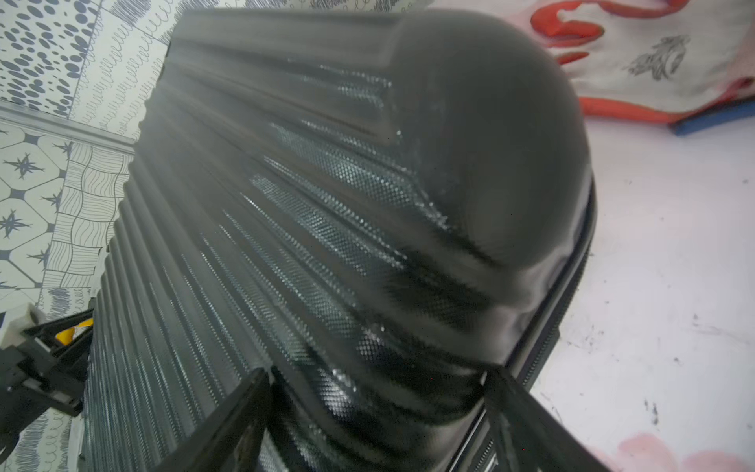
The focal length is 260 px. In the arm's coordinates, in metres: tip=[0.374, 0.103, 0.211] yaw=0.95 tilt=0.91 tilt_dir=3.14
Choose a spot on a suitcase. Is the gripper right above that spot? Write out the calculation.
Suitcase: pixel (355, 227)
Where the gripper would land: (375, 383)
Error right in the image ≈ 0.012 m (measured parallel to the ground, though from here the point appears left of the landing spot)
Error up in the image ≈ 0.047 m
Image right, in the arm's axes = (cos(yaw), sin(yaw)) = (cos(0.95), sin(0.95)) = (0.582, 0.813)
Image up, in the arm's axes = (-sin(yaw), cos(yaw)) = (-0.813, 0.582)
Move = error right × image right + error up × image up = 0.012 × (0.582, 0.813) + 0.047 × (-0.813, 0.582) = (-0.031, 0.037) m
New position = tip + move = (0.374, 0.103) + (-0.031, 0.037) = (0.343, 0.140) m
Distance to move = √((-0.031)² + 0.037²) = 0.048 m
Lined up (within 0.02 m)? 0.048 ≥ 0.02, so no
